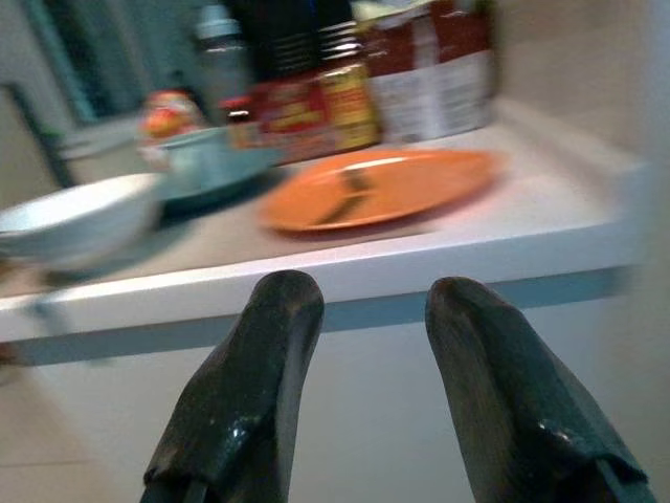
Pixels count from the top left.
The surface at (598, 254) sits 269 millimetres from the camera.
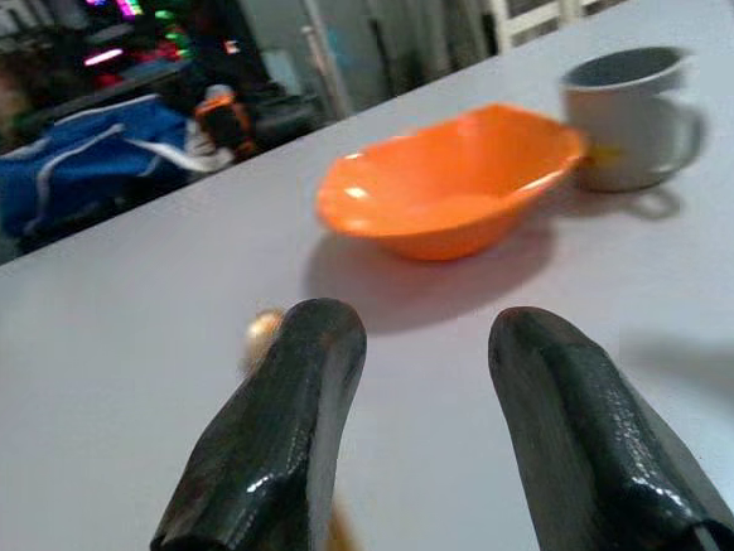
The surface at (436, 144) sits 430 millimetres from the camera.
